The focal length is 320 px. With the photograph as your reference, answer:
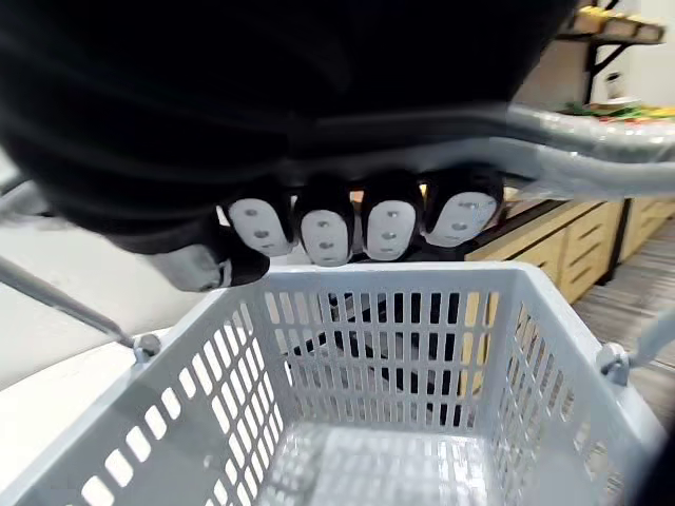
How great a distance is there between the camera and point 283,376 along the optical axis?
0.33 metres

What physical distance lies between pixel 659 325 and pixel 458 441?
0.792 ft

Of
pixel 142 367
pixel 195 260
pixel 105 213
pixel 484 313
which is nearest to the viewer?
pixel 105 213

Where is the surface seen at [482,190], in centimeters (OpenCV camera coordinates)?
(3.6, -1.8, 7.5)

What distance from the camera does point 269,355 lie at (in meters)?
0.31

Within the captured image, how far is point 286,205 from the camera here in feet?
0.27

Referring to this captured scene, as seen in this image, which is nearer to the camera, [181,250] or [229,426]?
[181,250]

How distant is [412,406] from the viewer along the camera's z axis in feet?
1.11

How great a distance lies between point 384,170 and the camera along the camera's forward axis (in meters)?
0.08

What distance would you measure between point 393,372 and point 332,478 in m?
0.12

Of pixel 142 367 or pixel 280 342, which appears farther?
pixel 280 342

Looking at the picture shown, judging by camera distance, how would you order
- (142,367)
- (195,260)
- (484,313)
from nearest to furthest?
1. (195,260)
2. (142,367)
3. (484,313)

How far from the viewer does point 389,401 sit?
319 mm

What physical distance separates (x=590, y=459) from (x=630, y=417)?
0.03 m

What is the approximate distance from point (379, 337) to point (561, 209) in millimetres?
985

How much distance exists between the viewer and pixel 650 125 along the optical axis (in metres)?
0.06

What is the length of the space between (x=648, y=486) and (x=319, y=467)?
27.2cm

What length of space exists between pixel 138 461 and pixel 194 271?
12.5 cm

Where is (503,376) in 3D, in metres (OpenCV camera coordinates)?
(0.139, 0.089, 0.253)

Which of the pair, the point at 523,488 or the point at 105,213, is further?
the point at 523,488

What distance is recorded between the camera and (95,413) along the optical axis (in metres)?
0.14

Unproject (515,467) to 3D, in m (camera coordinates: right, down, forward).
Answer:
(0.138, 0.150, 0.235)

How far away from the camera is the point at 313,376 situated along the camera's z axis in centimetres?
32.7
